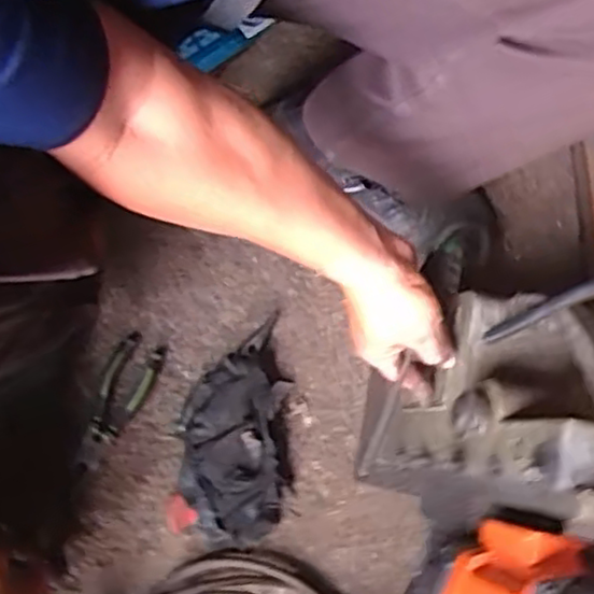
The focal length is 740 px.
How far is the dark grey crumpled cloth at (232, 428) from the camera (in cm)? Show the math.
Edges: (277, 311), (251, 544)
Physical size across the line of sight ≈ 25.2 cm
Size in pixels = √((277 - 251)² + (544 - 311)²) = 234 px
Depth = focal length × physical size / size in pixels = 740 × 25.2 / 234 = 79.7 cm
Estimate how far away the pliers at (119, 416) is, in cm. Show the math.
Edges: (142, 337), (75, 471)
Physical size across the line of sight ≈ 16.5 cm
Size in pixels = √((142 - 75)² + (471 - 337)²) = 150 px
Depth = focal length × physical size / size in pixels = 740 × 16.5 / 150 = 81.4 cm
